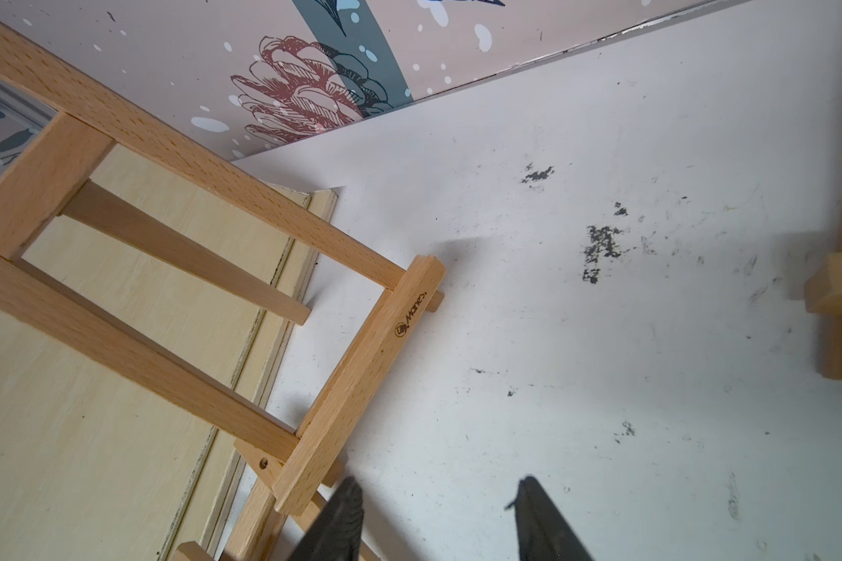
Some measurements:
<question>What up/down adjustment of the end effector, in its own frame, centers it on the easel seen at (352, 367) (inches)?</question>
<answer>The gripper should go 2.6 inches down.</answer>
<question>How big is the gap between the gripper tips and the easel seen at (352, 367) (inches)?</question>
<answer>I'd put it at 6.5 inches.</answer>
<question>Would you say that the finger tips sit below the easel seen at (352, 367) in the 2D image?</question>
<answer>Yes.</answer>
